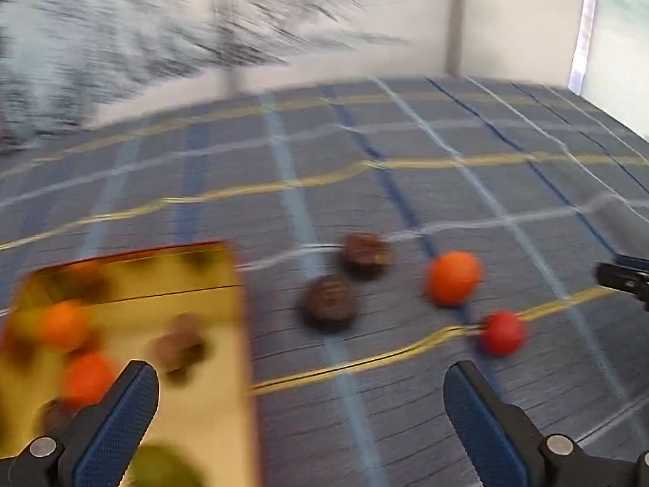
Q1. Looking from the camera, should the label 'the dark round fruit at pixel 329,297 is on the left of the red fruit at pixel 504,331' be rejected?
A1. no

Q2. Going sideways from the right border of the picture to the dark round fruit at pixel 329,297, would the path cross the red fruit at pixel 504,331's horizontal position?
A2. yes

